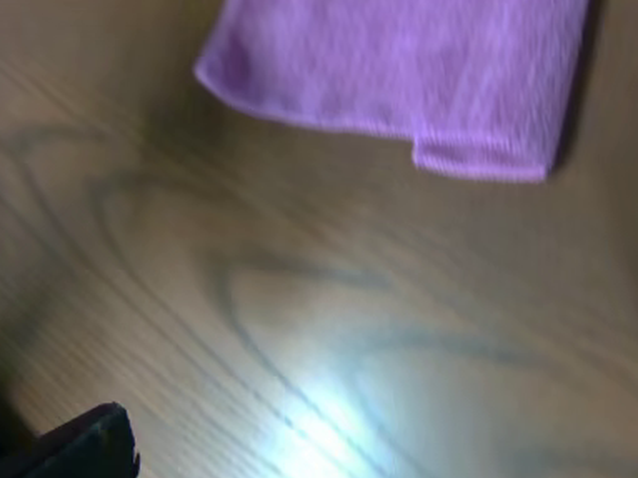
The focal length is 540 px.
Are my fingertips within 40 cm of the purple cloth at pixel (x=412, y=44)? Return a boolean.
true
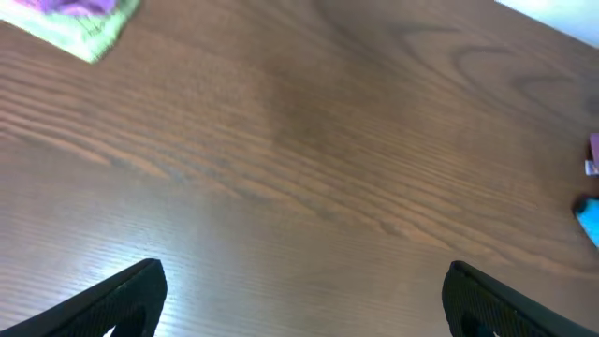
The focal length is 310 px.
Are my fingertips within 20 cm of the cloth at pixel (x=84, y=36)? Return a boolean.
false
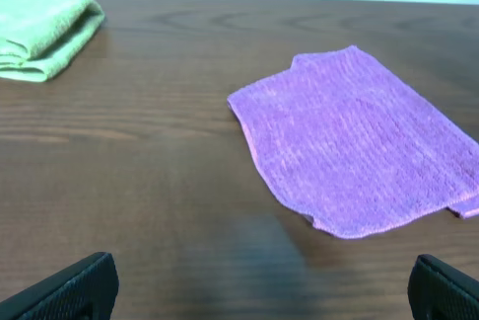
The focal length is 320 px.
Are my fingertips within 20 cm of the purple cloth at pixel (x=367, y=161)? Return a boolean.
false
